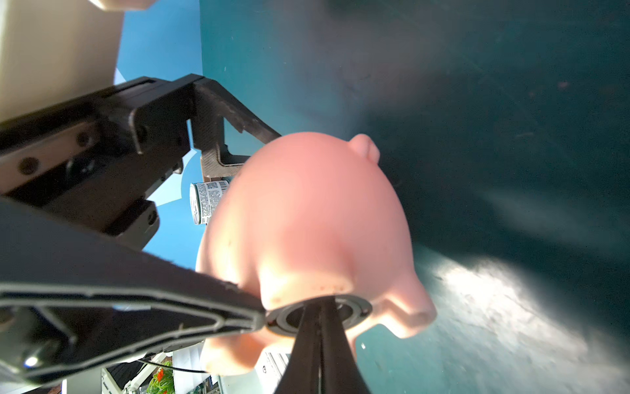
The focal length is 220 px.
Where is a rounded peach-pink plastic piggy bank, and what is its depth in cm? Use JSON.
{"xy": [307, 234], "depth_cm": 7.8}
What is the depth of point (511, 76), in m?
0.089
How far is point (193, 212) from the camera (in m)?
0.417
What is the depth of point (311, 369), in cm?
6.5
